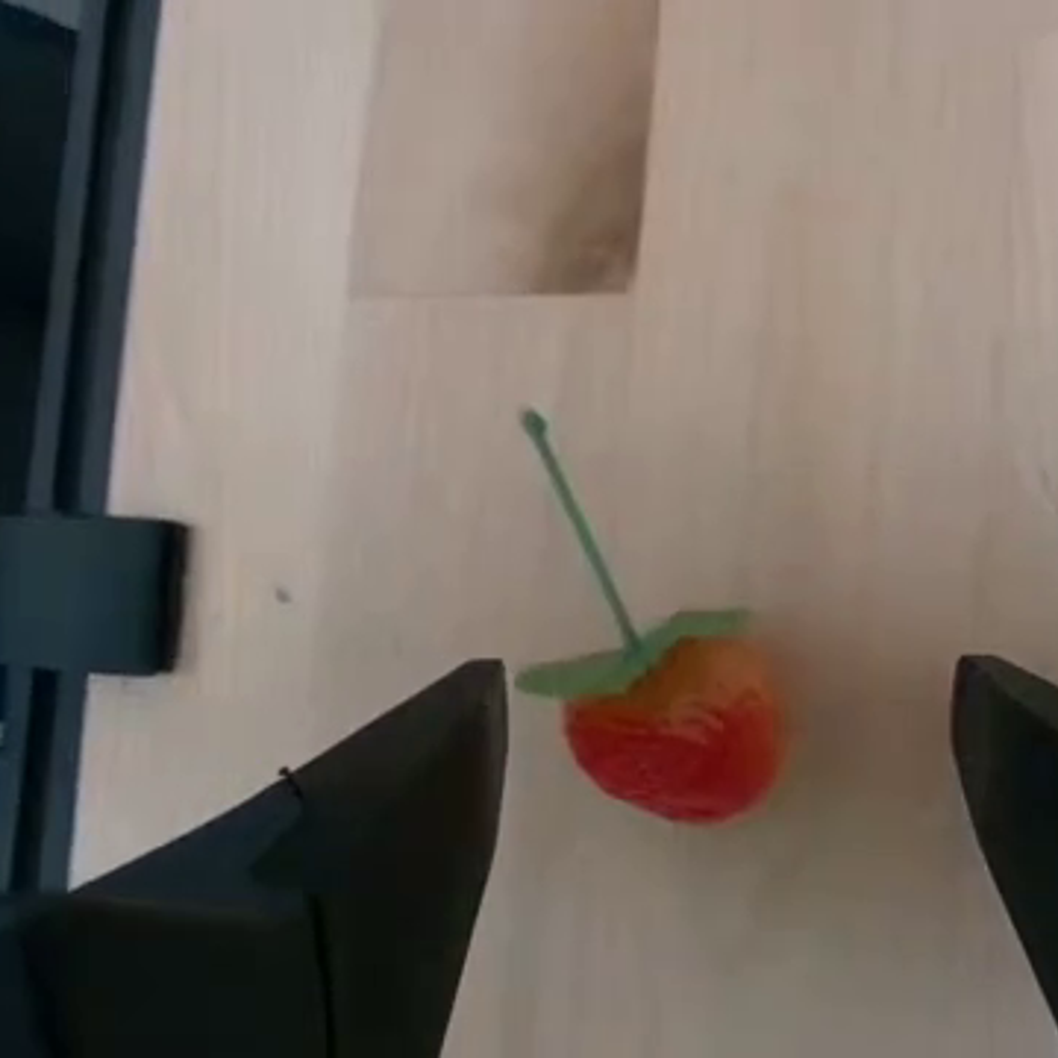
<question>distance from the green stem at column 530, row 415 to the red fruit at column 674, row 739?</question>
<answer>5.2 cm</answer>
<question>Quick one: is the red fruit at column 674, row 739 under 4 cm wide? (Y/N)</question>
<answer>Y</answer>
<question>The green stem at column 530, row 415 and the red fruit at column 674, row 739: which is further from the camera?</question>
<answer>the green stem</answer>
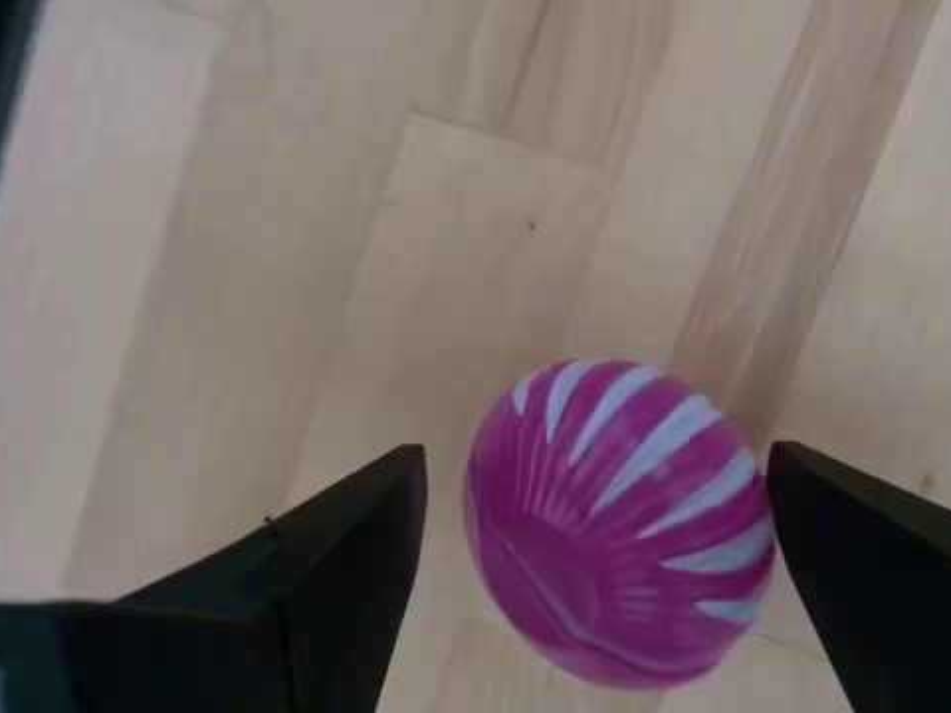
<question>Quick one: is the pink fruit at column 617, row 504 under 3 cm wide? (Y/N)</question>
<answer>N</answer>
